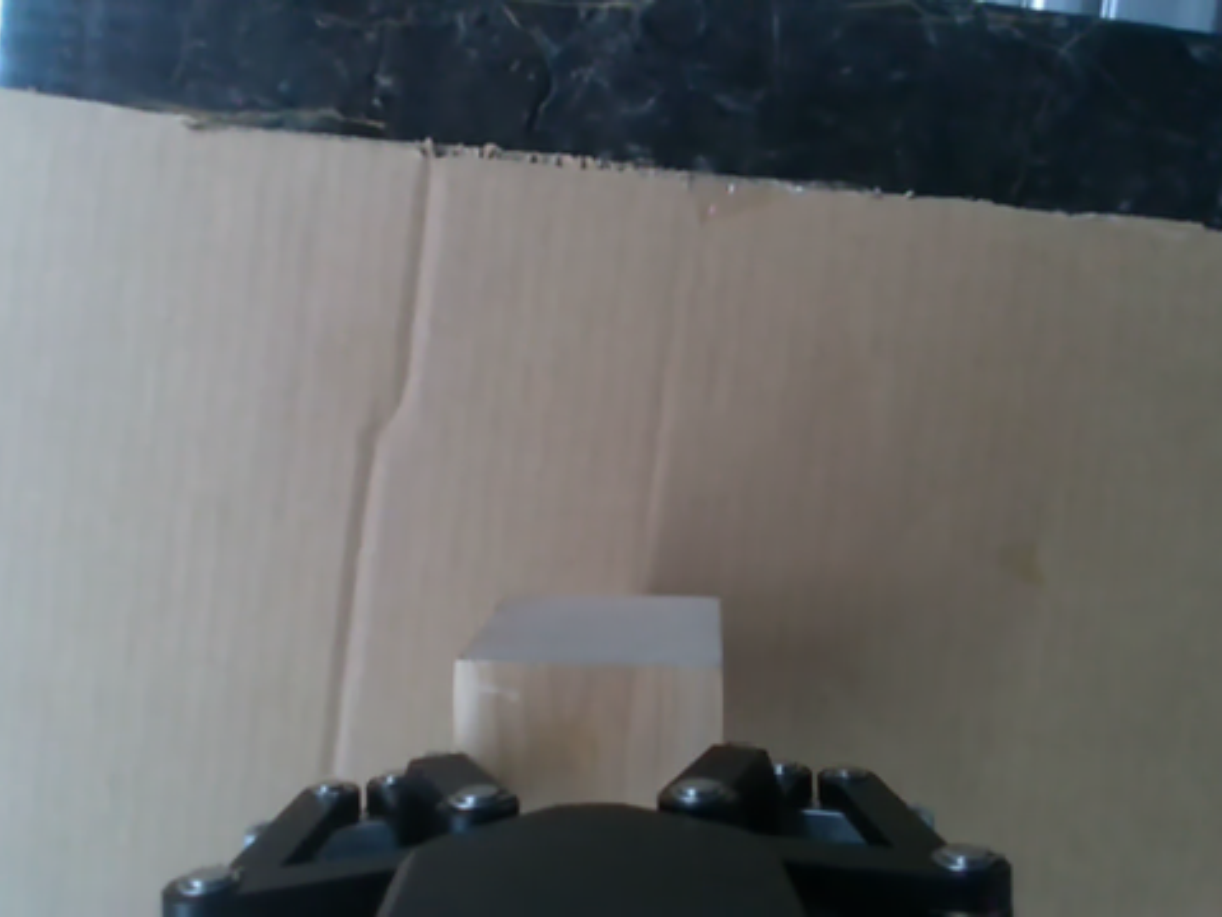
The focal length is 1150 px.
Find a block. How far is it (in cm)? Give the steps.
Position in the image: (586, 673)
Opposite edges: (453, 706), (720, 699)
Size in pixels = sqrt((720 - 453)**2 + (706 - 699)**2) = 267 px
Actual size ~ 4.2 cm
Depth = focal length * actual size / size in pixels = 1150 * 4.2 / 267 = 18.1 cm
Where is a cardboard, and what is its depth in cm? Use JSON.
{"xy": [355, 390], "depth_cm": 34.9}
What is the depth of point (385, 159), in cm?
34.8
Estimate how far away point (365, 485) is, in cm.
34.9
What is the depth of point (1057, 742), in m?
0.348
